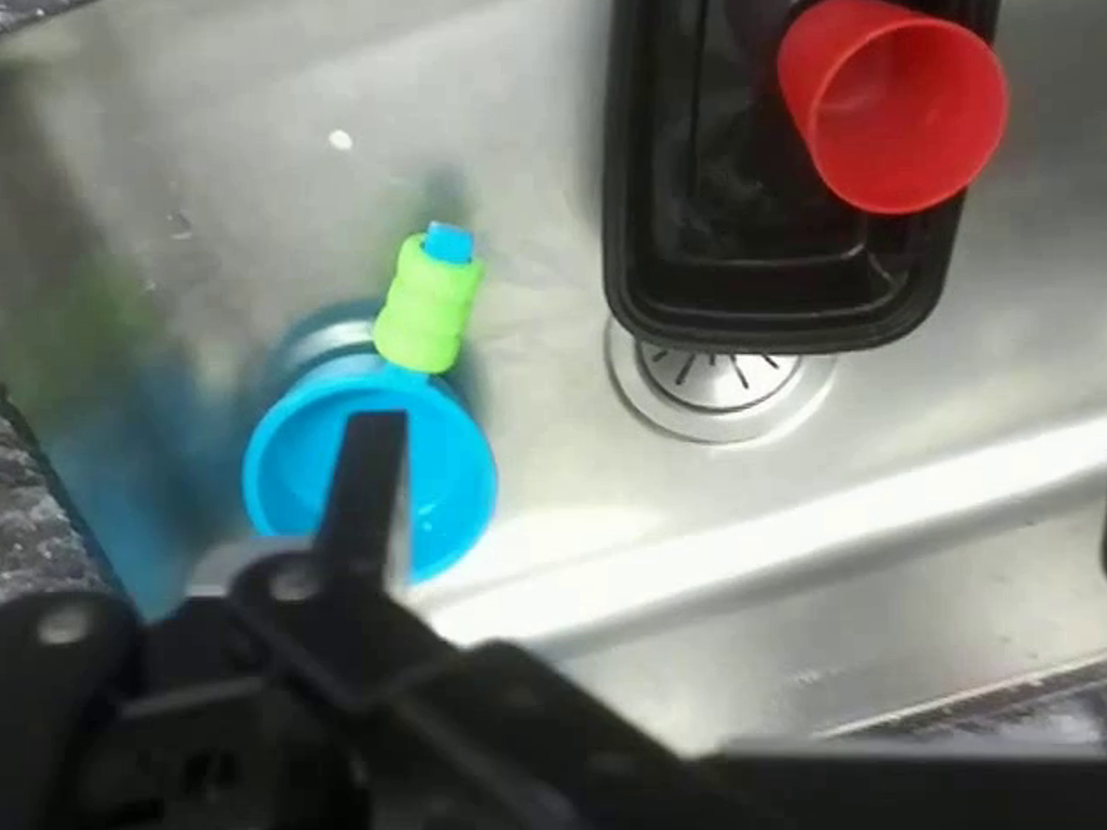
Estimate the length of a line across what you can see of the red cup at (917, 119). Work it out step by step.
Physical span: about 8.8 cm
Edges: (780, 77), (997, 144)
Apparent span = sqrt((997 - 780)^2 + (144 - 77)^2) = 227 px
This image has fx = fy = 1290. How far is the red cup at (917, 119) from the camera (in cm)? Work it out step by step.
Depth = focal length * physical span / apparent span = 1290 * 8.8 / 227 = 50.0 cm
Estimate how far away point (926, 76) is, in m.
0.53
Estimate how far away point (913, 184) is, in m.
0.52
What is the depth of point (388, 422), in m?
0.15
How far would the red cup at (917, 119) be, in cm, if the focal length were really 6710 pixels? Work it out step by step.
Depth = focal length * physical span / apparent span = 6710 * 8.8 / 227 = 260.1 cm
